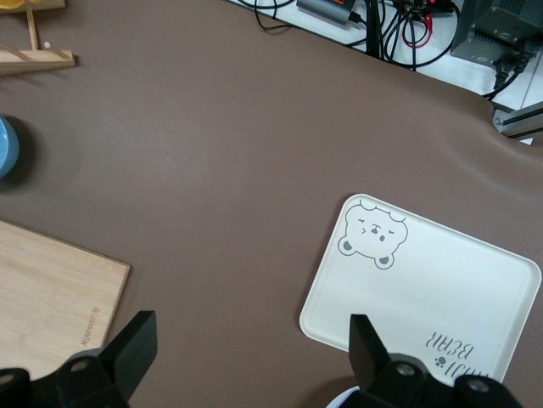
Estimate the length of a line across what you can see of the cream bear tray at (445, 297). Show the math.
Physical span ≈ 37.9 cm
Edge pixels: (322, 260), (518, 336)
Span in pixels = √((518 - 322)² + (336 - 260)²) = 210 px
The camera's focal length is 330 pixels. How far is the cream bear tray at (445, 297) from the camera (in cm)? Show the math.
Distance from the camera = focal length × physical span / span in pixels = 330 × 37.9 / 210 = 59.6 cm
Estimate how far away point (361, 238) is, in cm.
57.6
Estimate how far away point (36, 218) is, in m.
0.563
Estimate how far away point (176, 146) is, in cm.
57.0
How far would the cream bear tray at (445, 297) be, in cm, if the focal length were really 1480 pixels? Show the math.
Distance from the camera = focal length × physical span / span in pixels = 1480 × 37.9 / 210 = 267.1 cm
